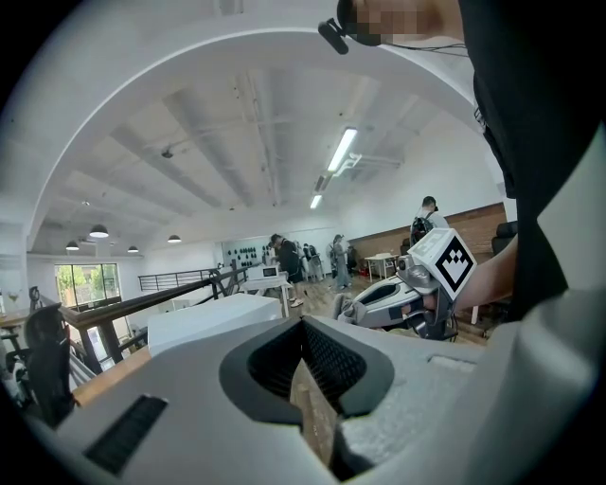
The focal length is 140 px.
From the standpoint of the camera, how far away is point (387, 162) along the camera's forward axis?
2.812 metres

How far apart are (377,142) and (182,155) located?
4.516 meters

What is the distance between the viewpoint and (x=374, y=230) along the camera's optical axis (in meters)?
4.147

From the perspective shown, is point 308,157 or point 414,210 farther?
point 308,157

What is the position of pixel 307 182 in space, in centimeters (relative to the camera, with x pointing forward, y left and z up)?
(453.5, -13.3, 207.0)

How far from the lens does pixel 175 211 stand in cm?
473.3

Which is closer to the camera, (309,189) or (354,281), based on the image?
(354,281)

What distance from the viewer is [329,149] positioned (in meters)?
3.017

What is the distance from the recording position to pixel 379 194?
3.719m

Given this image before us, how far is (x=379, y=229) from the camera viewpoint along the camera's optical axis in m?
3.940

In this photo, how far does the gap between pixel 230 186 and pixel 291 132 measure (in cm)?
262.3

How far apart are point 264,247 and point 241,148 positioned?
394.4cm

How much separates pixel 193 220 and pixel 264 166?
4.678m

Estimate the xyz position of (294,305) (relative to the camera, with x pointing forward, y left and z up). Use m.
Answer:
(3.158, 0.213, -1.410)

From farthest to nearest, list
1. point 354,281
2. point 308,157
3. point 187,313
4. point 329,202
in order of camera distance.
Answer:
point 329,202, point 354,281, point 308,157, point 187,313

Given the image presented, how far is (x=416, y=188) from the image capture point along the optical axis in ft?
8.288

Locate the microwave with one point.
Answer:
(204, 317)

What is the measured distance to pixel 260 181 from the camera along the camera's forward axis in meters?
4.299
